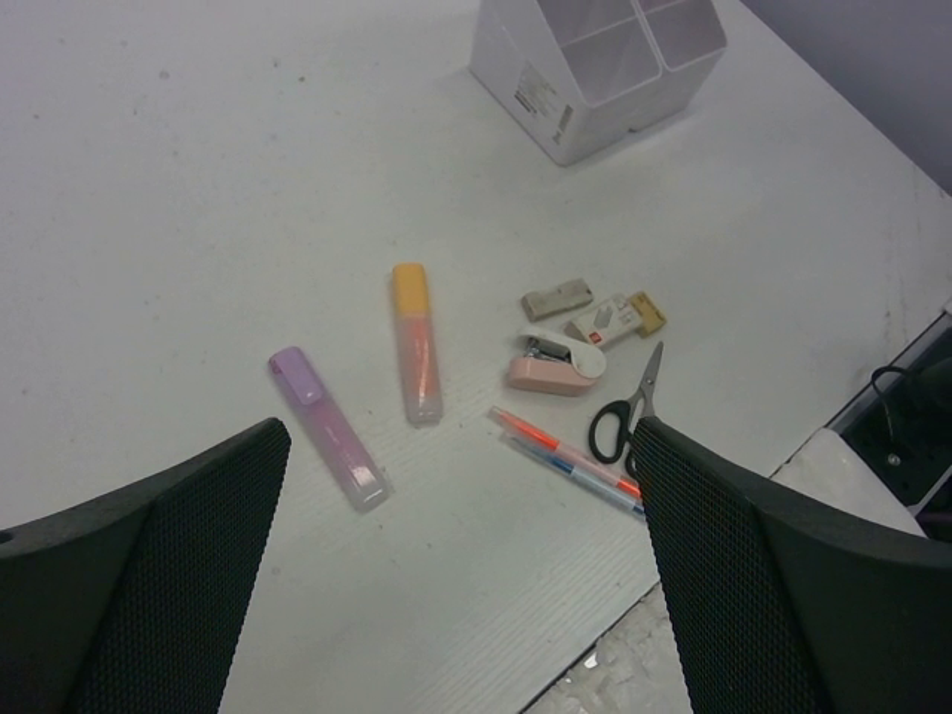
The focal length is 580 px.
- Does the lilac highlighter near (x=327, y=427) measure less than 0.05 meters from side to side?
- yes
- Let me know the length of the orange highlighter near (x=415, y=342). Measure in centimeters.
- 11.8 centimeters
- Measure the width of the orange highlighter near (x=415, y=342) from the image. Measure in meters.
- 0.026 meters
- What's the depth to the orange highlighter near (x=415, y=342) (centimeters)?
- 40.0 centimeters
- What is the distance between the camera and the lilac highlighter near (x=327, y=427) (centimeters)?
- 36.6 centimeters
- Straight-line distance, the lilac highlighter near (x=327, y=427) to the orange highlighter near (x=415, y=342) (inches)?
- 3.2 inches
